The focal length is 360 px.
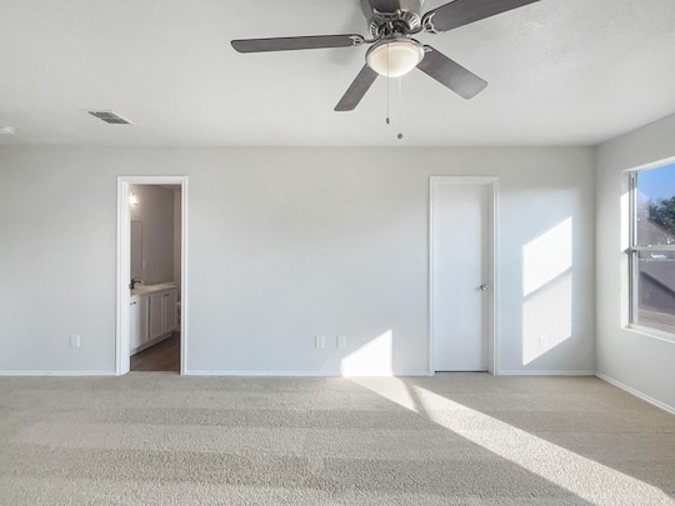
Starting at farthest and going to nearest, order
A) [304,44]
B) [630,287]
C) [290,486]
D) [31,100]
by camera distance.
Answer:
1. [630,287]
2. [31,100]
3. [290,486]
4. [304,44]

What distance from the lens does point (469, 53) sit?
2.03 m

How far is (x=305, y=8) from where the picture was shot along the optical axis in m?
1.66

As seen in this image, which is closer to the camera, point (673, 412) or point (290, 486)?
point (290, 486)

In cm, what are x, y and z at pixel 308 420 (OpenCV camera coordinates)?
(-23, 135, 301)

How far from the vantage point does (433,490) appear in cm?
215

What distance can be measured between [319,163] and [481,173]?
1.83 meters

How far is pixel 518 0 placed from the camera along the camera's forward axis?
3.92ft

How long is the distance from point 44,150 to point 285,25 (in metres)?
3.77

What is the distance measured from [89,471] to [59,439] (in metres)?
0.61

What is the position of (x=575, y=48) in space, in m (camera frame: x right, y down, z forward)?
(1.33, -1.15, 1.96)

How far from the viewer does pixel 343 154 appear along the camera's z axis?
403 cm

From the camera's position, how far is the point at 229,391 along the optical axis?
11.8 feet

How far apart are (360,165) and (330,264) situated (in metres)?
1.16

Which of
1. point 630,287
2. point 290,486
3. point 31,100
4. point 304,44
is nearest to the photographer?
point 304,44

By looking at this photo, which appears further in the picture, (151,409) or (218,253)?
(218,253)

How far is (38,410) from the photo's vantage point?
320cm

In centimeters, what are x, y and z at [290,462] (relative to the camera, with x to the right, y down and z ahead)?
(-30, 136, 243)

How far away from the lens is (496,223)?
157 inches

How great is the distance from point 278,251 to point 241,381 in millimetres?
1416

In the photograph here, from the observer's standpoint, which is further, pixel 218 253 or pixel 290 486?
pixel 218 253

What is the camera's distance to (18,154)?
160 inches

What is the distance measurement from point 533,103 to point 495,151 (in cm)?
129
